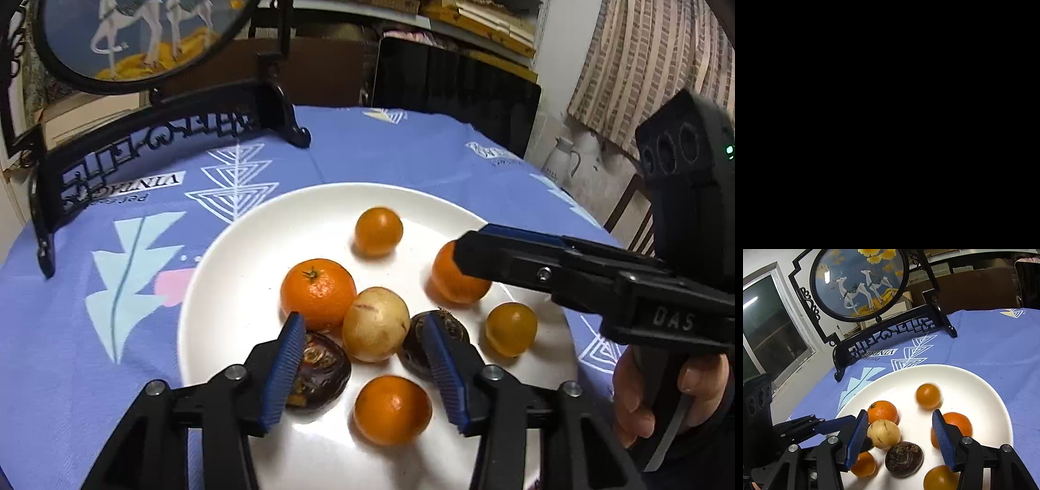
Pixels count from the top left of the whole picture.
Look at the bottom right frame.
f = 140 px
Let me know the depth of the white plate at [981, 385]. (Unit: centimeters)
The camera is 15.7 centimetres from the white plate at [981, 385].

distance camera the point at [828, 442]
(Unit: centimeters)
The depth is 7.2 centimetres.

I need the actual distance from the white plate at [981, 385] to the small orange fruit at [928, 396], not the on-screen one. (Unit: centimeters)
Straight line: 7.2 centimetres.

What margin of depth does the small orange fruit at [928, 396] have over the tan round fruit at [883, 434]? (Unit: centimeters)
Something like 2.4 centimetres.

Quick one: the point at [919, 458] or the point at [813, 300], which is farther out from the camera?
The point at [813, 300] lies farther out.

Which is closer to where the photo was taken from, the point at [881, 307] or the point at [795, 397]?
That's the point at [881, 307].

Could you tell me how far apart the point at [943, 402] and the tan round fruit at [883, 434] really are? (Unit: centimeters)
It's about 9.8 centimetres.

